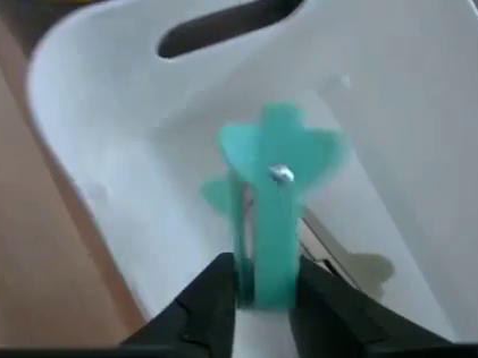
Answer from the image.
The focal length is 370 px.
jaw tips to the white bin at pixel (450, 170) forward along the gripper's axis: 5 cm.
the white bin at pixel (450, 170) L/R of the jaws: Right.
